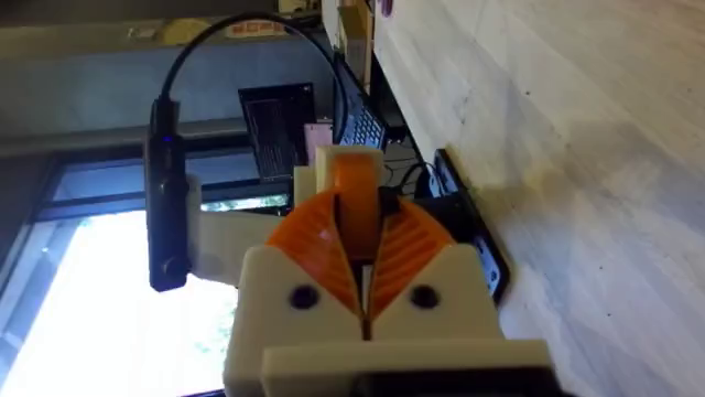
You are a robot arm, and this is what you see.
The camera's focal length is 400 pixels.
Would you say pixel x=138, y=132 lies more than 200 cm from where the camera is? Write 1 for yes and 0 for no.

1

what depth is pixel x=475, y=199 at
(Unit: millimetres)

Looks like 442 mm.

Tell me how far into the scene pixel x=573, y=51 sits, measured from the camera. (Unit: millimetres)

Roughly 265 mm from the viewpoint.

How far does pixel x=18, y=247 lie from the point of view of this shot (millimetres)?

Approximately 3151 mm.

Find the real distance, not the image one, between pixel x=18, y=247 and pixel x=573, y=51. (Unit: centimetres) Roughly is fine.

Estimated: 405 cm.

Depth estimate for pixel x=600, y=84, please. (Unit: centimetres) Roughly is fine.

Looks like 24 cm.

